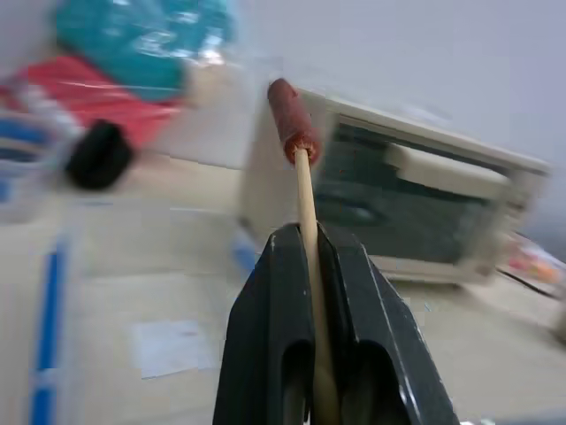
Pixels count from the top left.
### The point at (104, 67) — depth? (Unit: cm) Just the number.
49.9

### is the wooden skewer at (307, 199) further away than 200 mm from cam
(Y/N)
N

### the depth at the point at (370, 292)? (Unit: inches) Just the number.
2.6

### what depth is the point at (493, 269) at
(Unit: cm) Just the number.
43.9

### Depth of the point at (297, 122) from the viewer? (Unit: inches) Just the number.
5.3

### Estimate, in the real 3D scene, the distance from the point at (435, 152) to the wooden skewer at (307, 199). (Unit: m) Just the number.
0.291

